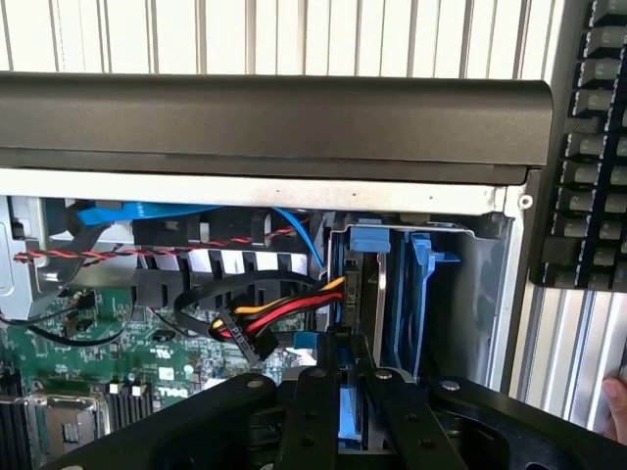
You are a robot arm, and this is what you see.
| d(the keyboard seen at (593, 147), the surface at (599, 408)) | 0.234 m |
| viewer distance to the surface at (443, 143) | 0.136 m |
| farther object (the surface at (317, 235) | the keyboard seen at (593, 147)) | The keyboard seen at (593, 147) |
| the surface at (212, 217) range from camera | 0.218 m |
| the surface at (599, 408) depth from viewpoint | 0.336 m |
| the surface at (93, 272) range from camera | 0.340 m |
